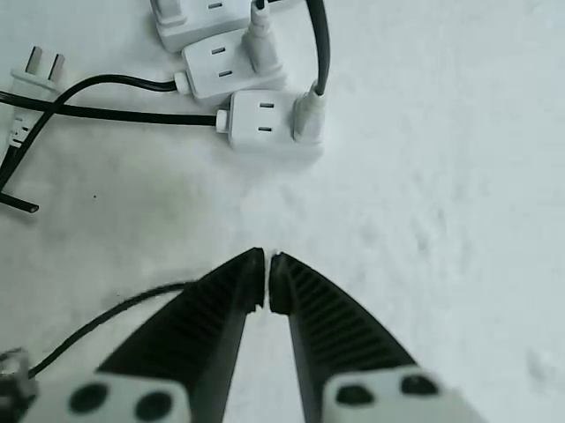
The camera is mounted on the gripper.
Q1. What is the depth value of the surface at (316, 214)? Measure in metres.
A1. Somewhere near 0.210 m.

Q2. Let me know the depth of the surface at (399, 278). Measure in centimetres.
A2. Close to 20.7 cm.

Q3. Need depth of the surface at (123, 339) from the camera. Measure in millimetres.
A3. Around 206 mm.

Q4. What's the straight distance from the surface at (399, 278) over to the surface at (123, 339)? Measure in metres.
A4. I'd say 0.145 m.

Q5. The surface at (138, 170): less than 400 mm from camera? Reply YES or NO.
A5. YES

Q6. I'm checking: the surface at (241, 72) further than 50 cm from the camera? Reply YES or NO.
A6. NO

